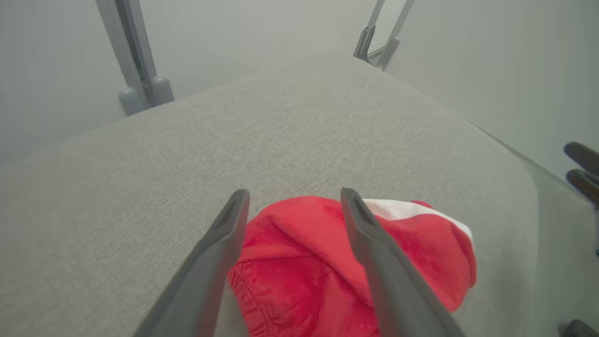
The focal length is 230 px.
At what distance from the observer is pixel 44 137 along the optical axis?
0.408 m

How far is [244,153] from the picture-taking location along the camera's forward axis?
0.818 feet

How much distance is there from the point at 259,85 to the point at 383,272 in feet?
1.116

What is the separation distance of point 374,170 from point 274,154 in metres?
0.120

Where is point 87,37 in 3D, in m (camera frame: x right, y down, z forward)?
(-0.367, -0.246, 0.374)

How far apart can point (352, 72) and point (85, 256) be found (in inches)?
18.42

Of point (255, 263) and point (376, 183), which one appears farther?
point (376, 183)

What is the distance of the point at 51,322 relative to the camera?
13.1 centimetres

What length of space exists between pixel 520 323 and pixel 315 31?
90.7 centimetres

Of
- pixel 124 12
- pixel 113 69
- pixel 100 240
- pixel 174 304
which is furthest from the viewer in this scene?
pixel 113 69

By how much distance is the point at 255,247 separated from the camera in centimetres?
14.1

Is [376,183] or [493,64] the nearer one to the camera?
[376,183]

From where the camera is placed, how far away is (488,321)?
19.9 cm

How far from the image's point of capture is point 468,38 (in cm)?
72.4

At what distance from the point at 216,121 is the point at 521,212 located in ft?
1.362

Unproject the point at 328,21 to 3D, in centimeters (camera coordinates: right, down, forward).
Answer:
(10.7, -57.3, 81.7)

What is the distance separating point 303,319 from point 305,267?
27 millimetres

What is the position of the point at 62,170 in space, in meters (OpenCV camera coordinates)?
(-0.217, -0.008, 0.200)

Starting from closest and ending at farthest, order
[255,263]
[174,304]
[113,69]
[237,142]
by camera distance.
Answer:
[174,304]
[255,263]
[237,142]
[113,69]

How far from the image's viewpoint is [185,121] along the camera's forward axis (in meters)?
0.268

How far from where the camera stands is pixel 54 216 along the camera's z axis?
0.172 metres

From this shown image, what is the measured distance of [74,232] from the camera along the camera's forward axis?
6.59 inches

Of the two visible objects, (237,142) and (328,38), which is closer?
(237,142)
